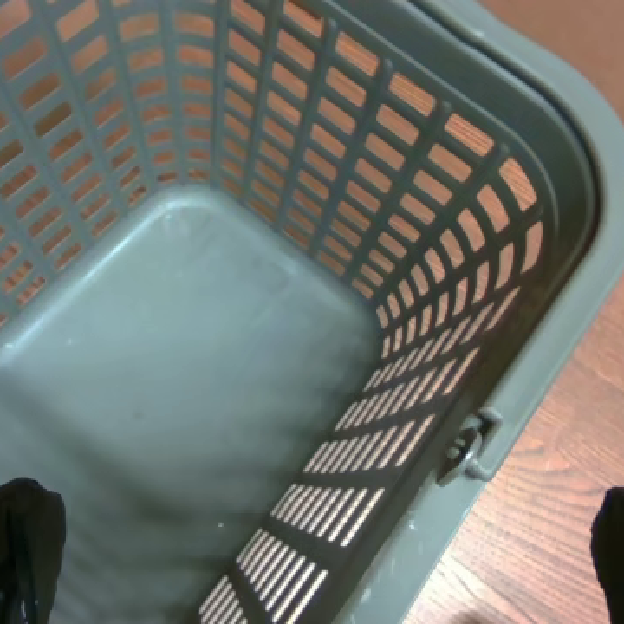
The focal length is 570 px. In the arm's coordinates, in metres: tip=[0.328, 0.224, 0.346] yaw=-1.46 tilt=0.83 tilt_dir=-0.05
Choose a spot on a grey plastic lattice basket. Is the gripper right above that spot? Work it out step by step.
Grey plastic lattice basket: pixel (200, 245)
Where the gripper would land: (238, 521)
Gap right in the picture ≈ -0.045 m
Gap up in the picture ≈ 0.216 m
Picture right, in the arm's axes = (cos(yaw), sin(yaw)) = (cos(-1.46), sin(-1.46)) = (0.111, -0.994)
Picture up, in the arm's axes = (-sin(yaw), cos(yaw)) = (0.994, 0.111)
Move = gap right * picture right + gap up * picture up = -0.045 * (0.111, -0.994) + 0.216 * (0.994, 0.111) = (0.210, 0.069) m
New position = tip + move = (0.328, 0.224) + (0.210, 0.069) = (0.538, 0.293) m
Distance to move = sqrt(0.210^2 + 0.069^2) = 0.221 m
Lined up (within 0.02 m)? 0.221 >= 0.02, so no
